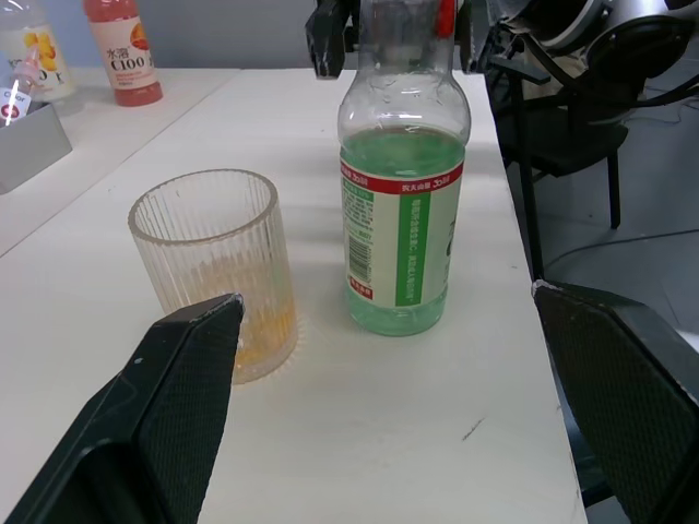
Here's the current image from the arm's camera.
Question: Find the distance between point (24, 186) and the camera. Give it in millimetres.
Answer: 424mm

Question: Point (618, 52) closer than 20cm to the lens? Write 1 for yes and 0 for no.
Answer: 0

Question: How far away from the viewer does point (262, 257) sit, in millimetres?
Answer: 199mm

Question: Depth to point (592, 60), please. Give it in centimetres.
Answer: 29.8cm

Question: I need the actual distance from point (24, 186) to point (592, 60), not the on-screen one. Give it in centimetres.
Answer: 51.1cm

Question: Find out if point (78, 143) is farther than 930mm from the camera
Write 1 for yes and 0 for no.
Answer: 0

